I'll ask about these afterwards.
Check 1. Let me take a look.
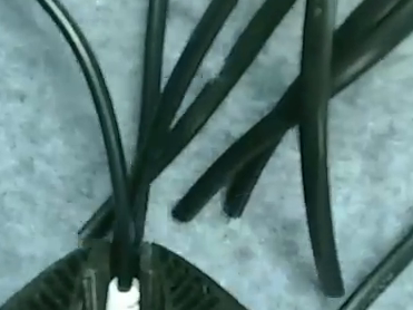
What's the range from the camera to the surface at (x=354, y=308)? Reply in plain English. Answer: The surface at (x=354, y=308) sits about 11.7 cm away.
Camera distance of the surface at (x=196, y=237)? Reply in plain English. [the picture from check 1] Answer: 11.7 cm from the camera.
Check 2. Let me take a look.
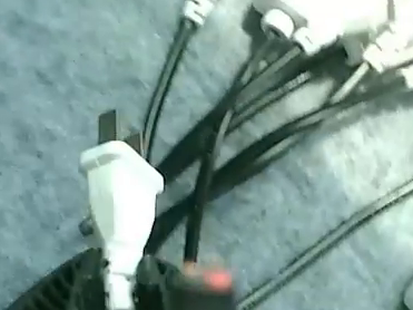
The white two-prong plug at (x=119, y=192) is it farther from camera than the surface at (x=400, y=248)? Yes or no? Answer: No
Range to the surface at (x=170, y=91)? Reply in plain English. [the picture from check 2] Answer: The surface at (x=170, y=91) sits about 20.1 cm away.
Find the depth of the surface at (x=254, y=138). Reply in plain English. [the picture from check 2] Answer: Approximately 20.6 cm.
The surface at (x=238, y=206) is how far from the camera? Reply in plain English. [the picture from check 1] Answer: Around 11.4 cm.
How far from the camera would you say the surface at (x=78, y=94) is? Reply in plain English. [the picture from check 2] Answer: Its depth is about 19.3 cm.
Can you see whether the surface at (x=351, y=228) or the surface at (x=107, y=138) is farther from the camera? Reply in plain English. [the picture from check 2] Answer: The surface at (x=351, y=228) lies farther out.
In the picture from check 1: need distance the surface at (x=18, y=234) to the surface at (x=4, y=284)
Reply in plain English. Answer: About 1.4 cm.
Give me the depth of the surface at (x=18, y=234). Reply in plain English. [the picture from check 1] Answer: Close to 11.5 cm.
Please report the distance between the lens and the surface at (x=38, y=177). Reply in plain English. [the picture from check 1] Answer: Its depth is about 11.2 cm.
